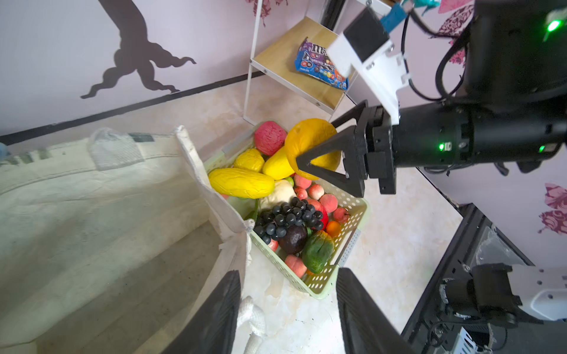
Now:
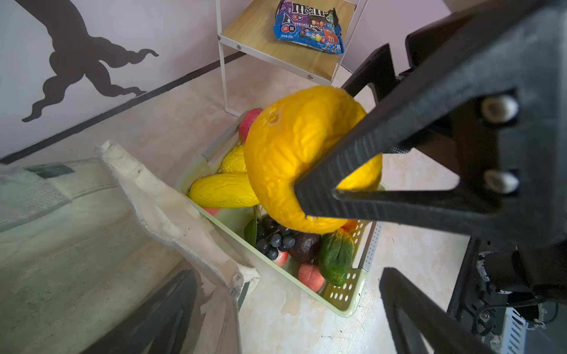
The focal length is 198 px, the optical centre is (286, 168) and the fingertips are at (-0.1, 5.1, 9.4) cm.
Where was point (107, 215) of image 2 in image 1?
[160, 176]
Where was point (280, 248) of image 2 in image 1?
[272, 237]
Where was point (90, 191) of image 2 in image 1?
[157, 156]
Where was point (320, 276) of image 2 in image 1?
[302, 266]
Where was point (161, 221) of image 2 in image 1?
[205, 183]
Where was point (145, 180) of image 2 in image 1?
[193, 156]
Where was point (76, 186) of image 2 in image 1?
[150, 151]
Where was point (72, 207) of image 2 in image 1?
[142, 165]
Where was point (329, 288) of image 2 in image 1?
[308, 278]
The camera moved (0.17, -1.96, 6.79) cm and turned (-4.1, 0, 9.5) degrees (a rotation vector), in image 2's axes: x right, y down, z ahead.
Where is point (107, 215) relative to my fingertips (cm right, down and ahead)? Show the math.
In image 1: (160, 176)
Lens distortion: small
Without the rotation = (160, 176) rotated by (4.1, 0, -9.5) degrees = (162, 182)
Parallax in x = 162 - 107 = 55 px
Pixels from centre = 162 - 286 = -124 px
Depth = (focal length * move right - pixels from centre * move ahead) / parallax = (198 * 0.17 - (-124) * 6.79) / 55 = (33.66 - (-841.96)) / 55 = 875.62 / 55 = 15.9 cm
Right of the camera: about -14.4 cm
Down from the camera: about 3.6 cm
Offset = (right, down, depth) - fingertips = (-14.4, 3.6, 15.9) - (-0.1, 5.1, 9.4) = (-14.3, -1.5, 6.5) cm
Between the fingers? no
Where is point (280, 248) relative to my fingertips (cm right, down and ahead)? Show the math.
In image 1: (272, 237)
Lens distortion: small
Without the rotation = (272, 237) rotated by (4.1, 0, -9.5) degrees = (282, 223)
Parallax in y = 223 - 248 = -25 px
Pixels from centre = 223 - 168 = 55 px
Depth = (focal length * move down - pixels from centre * move ahead) / parallax = (198 * (-1.96) - 55 * 6.79) / (-25) = (-388.08 - 373.45) / (-25) = -761.53 / (-25) = 30.5 cm
Right of the camera: about -1.0 cm
Down from the camera: about 11.5 cm
Offset = (right, down, depth) - fingertips = (-1.0, 11.5, 30.5) - (-0.1, 5.1, 9.4) = (-0.9, 6.4, 21.1) cm
Between the fingers? no
